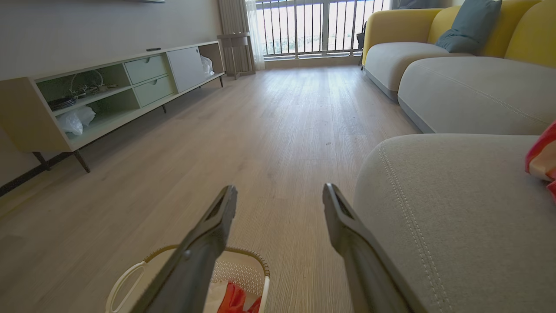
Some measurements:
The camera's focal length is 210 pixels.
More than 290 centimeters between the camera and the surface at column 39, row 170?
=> No
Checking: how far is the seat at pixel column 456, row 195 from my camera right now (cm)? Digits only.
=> 27.9
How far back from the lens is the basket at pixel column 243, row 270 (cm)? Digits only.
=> 45.4
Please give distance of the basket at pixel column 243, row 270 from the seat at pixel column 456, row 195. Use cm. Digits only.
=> 40.1
